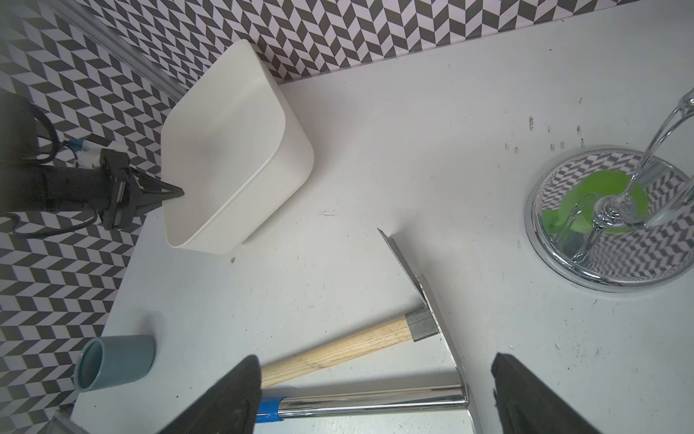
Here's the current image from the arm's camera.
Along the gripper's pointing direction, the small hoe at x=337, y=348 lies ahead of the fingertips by 14.7cm.
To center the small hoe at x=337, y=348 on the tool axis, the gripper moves 2.6cm to the left and 18.3cm down.
